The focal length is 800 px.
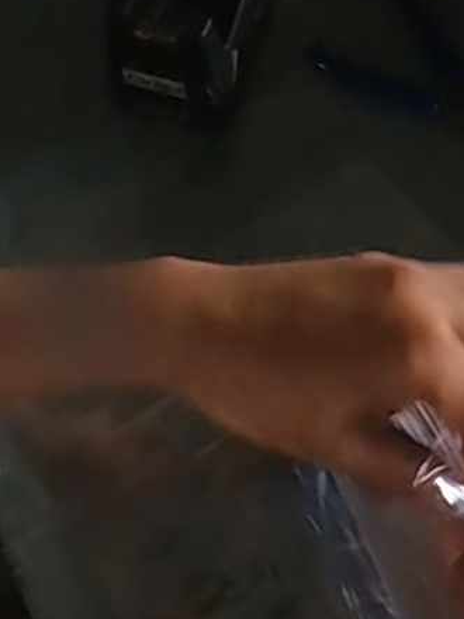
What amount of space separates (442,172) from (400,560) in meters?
0.249

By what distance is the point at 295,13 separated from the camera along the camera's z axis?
51.8cm

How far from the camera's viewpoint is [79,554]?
1.353 feet

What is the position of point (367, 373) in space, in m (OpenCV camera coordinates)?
(0.039, 0.018, 0.228)

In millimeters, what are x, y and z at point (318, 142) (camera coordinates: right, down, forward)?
(60, -116, 543)

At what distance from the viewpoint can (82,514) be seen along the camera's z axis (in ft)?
1.379

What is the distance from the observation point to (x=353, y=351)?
22.7cm

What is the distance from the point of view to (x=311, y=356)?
0.755ft

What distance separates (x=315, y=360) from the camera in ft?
0.754

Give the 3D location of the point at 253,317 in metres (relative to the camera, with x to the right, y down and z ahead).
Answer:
(0.007, 0.002, 0.238)

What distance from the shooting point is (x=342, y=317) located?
0.229 metres

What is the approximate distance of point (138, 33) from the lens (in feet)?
1.348

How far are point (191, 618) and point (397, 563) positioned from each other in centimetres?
17.4

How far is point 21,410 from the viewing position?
1.431 ft

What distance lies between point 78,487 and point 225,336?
22.0cm

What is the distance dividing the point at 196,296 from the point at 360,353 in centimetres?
5.4
